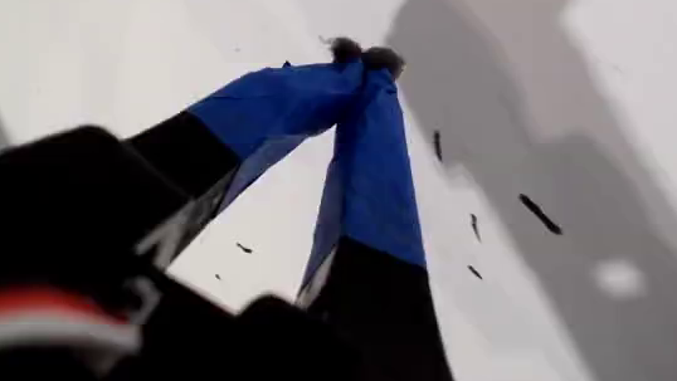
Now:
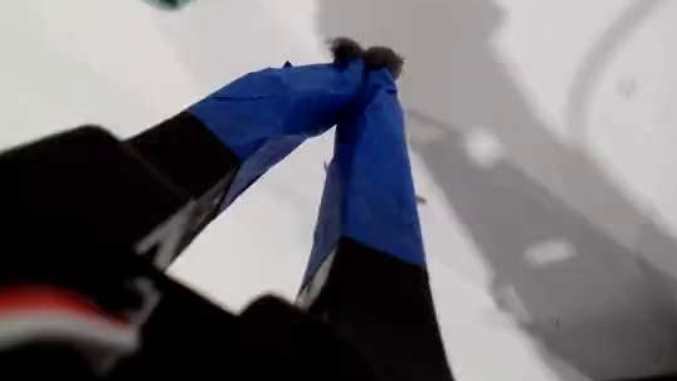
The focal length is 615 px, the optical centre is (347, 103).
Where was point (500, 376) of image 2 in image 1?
out of view
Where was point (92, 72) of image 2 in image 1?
out of view
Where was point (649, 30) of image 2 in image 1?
out of view
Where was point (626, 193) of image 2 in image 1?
out of view
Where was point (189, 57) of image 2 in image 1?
out of view
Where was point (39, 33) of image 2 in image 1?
out of view
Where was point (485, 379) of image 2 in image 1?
out of view
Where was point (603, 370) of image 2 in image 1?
out of view
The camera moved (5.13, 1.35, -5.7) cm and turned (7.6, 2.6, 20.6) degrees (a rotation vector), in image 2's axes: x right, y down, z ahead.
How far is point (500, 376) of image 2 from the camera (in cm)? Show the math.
In image 1: out of view, so can't triangulate
Depth by eye ≈ 25.7 cm
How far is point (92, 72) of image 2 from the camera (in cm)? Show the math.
In image 1: out of view, so can't triangulate
Depth by eye ≈ 34.0 cm
